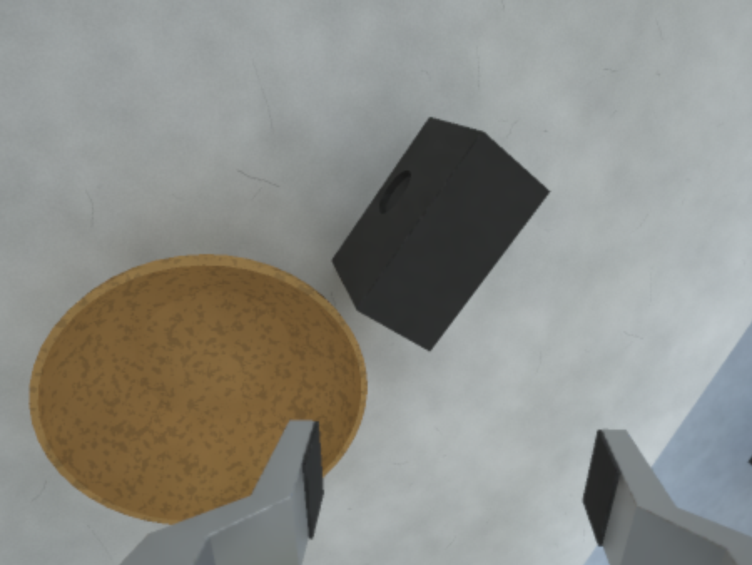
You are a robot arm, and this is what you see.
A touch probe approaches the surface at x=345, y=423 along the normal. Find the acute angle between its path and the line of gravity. 75 deg
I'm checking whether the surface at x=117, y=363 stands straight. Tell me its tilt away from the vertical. 47 deg
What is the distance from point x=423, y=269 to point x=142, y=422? 135 millimeters
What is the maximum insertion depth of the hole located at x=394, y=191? 3 millimeters
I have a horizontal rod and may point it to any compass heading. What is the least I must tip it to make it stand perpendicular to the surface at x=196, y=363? 90 deg
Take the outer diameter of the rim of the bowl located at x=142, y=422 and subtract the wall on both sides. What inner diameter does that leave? 108 millimeters
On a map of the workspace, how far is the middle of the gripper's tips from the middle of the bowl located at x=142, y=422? 67 millimeters
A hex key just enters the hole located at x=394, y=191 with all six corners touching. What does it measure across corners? 20 millimeters
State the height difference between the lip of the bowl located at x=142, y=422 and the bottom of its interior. 37 millimeters
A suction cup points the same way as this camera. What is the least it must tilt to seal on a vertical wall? 65 deg
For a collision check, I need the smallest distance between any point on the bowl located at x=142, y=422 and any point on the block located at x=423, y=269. 7 millimeters
